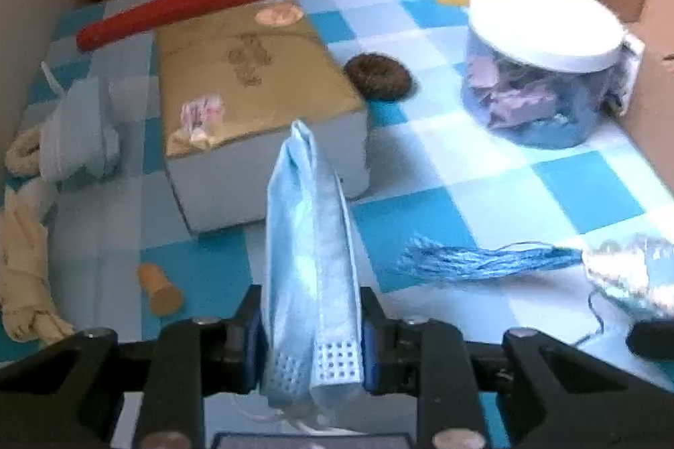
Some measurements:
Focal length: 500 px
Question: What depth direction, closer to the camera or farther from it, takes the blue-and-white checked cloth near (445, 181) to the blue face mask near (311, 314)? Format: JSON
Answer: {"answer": "closer"}

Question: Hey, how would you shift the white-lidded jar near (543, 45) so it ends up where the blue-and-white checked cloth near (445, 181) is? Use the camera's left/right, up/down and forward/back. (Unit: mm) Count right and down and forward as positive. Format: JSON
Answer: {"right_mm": -50, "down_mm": 73, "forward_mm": 29}

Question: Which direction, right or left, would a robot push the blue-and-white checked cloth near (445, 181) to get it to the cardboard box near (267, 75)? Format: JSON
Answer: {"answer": "left"}

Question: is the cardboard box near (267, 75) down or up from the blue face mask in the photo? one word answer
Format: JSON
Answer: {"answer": "up"}

